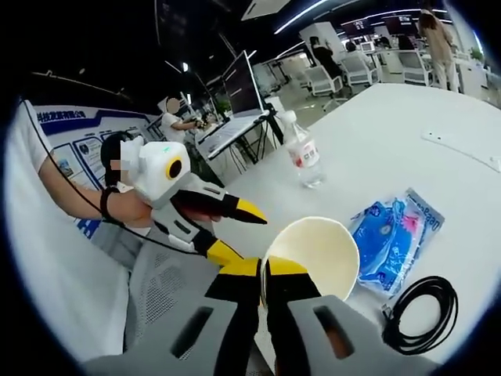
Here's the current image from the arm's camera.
1. Wider than 0.1 m? I mean the bottle.
no
